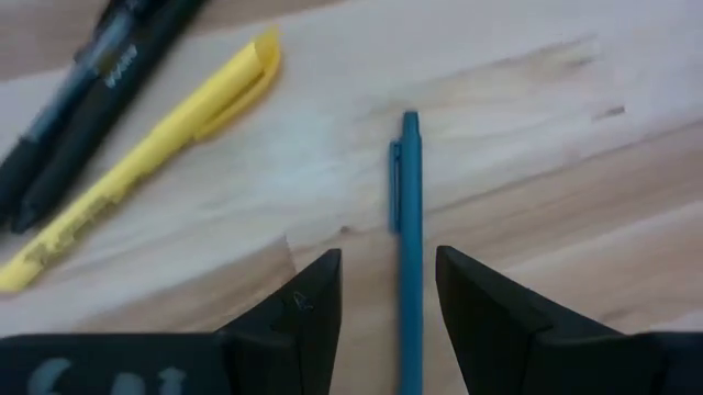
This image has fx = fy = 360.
Which side of the yellow pen at <155, 155> is the inner side, facing the blue pen at <409, 241>, in the image, right or left?
1. left 2. right
Answer: 2
Which piece, right or left, would the blue pen at <409, 241> land in if the picture were sliced top to bottom at a point between the yellow pen at <155, 155> and the blue pen at <409, 241>?
1. right 2. left
Answer: 1
